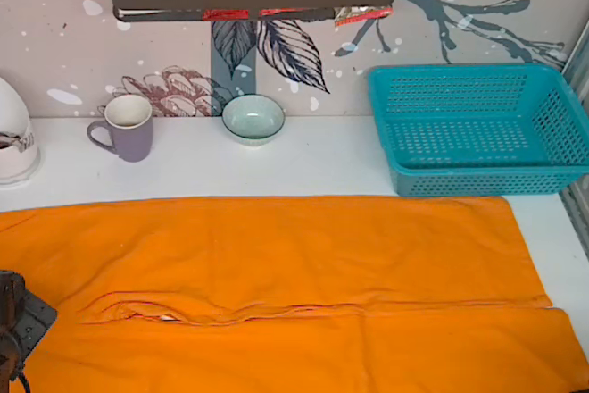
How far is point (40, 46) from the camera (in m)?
1.158
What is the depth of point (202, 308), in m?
0.983
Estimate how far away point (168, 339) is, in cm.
96.0
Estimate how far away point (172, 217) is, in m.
1.107
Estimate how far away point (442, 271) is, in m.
1.036
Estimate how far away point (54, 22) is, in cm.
112.0
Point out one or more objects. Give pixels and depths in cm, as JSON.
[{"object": "teal plastic basket", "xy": [470, 129], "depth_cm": 123.5}, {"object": "purple mug", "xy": [128, 118], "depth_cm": 117.0}]
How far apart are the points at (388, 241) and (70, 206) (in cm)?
54.1
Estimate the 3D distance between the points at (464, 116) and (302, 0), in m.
0.505
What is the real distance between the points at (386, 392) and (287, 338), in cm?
15.5
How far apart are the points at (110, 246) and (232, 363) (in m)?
0.279
